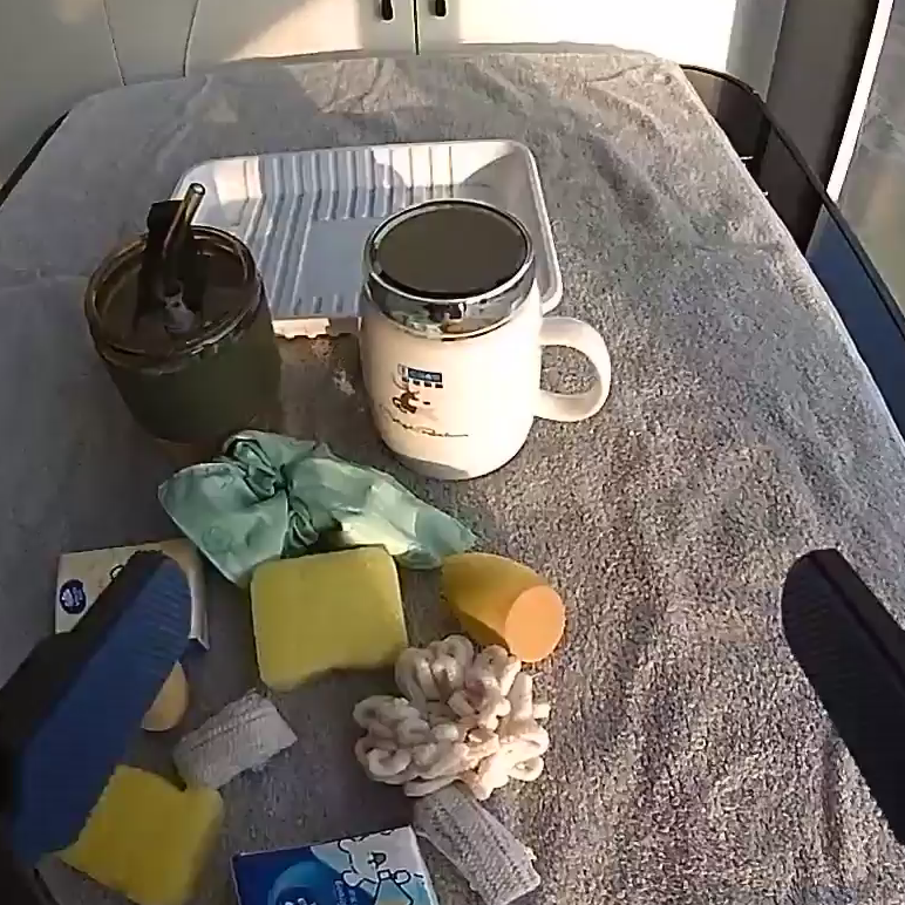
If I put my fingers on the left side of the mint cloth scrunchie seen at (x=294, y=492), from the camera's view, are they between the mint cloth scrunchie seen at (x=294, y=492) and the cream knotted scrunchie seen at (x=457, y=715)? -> no
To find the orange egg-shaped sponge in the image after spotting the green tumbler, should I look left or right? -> right
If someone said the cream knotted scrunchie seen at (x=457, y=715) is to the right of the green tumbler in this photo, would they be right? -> yes
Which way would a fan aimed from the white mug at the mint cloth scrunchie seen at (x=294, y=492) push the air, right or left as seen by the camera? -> left
